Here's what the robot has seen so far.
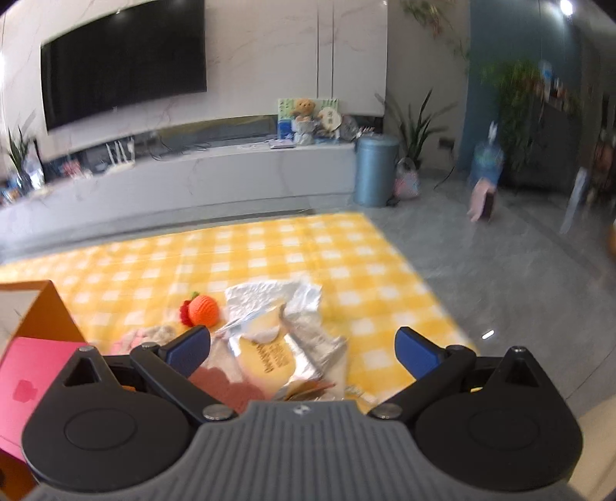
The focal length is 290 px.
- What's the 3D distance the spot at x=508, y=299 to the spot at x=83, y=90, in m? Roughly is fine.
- 2.5 m
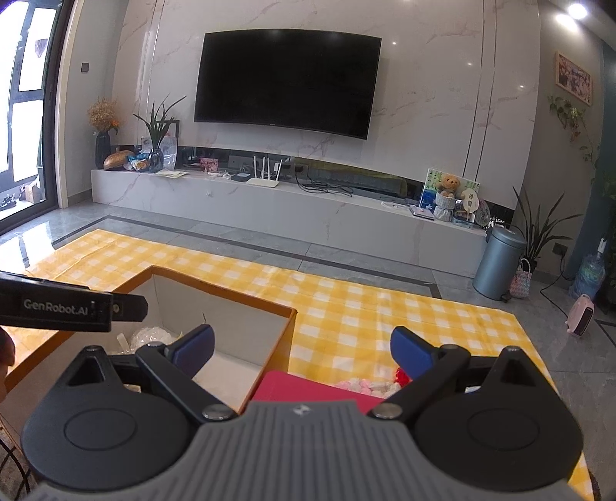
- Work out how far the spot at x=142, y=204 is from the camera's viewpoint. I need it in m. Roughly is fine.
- 2.0 m
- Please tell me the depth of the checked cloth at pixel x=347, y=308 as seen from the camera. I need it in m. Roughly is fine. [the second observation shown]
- 0.5 m
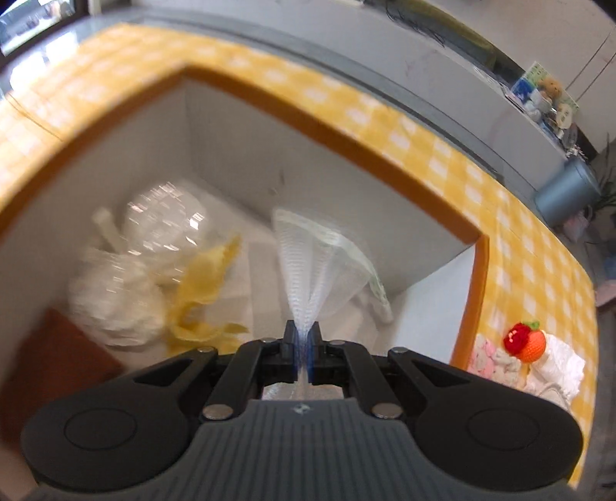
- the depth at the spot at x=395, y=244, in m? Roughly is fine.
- 0.2 m
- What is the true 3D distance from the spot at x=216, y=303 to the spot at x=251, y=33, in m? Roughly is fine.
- 1.6 m
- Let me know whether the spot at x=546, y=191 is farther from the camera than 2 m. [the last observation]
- no
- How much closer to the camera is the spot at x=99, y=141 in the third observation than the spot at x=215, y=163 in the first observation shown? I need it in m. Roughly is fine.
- 1.4 m
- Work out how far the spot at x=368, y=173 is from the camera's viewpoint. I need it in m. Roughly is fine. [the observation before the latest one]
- 1.8 m
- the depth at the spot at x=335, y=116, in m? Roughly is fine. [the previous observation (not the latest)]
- 1.6 m
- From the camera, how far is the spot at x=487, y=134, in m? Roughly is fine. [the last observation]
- 1.2 m
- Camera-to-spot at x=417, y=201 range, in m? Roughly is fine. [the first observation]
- 1.7 m
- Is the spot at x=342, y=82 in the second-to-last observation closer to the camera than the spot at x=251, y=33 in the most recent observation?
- no
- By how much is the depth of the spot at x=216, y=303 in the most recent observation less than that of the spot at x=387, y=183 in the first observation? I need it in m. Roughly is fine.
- 1.4 m
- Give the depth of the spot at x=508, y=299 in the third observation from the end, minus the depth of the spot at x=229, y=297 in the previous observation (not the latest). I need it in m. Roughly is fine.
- 0.6 m
